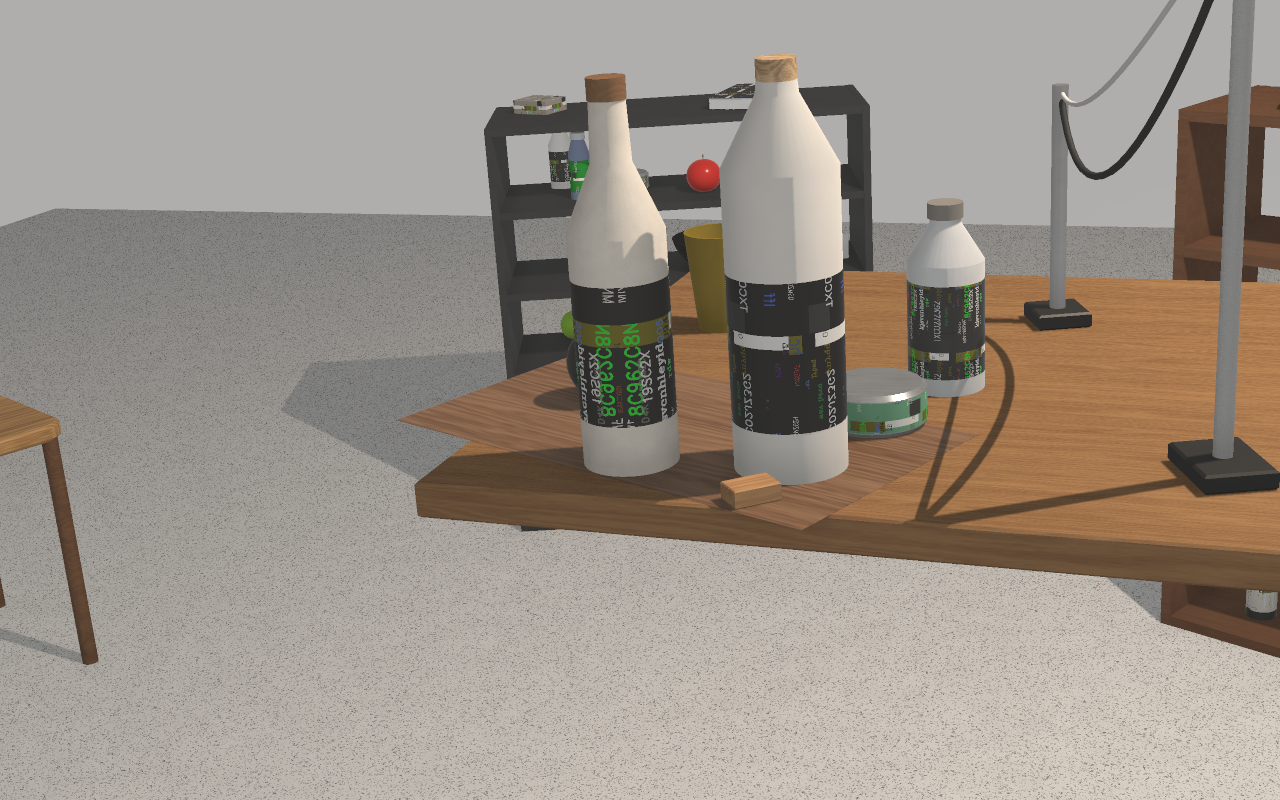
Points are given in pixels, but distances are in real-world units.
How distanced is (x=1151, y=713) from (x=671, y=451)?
162.0 centimetres

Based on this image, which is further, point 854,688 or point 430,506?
point 854,688

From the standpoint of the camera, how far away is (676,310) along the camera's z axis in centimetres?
175.2

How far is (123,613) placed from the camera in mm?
3274

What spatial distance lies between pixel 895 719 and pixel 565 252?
3.423m

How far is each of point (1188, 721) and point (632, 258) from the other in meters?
1.733

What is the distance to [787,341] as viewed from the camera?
1.232m

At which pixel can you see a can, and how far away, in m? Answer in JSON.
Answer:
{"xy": [885, 402], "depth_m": 1.338}

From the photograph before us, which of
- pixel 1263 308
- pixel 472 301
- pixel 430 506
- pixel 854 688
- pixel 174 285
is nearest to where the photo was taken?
pixel 430 506

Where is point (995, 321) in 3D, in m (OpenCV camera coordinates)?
(0.344, -0.076, 1.640)

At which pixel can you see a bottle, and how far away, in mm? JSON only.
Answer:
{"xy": [784, 286], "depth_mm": 1219}

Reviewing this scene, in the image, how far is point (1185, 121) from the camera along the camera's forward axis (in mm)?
2671

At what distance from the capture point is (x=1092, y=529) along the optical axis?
1.155 metres

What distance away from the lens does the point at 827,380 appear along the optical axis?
125.1cm

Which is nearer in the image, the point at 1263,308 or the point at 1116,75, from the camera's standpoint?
the point at 1116,75

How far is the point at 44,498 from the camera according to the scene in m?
3.906

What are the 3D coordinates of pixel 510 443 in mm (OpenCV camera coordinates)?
(-107, 36, 1396)

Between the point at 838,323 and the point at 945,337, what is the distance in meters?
0.203

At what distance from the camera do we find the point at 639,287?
4.141 ft
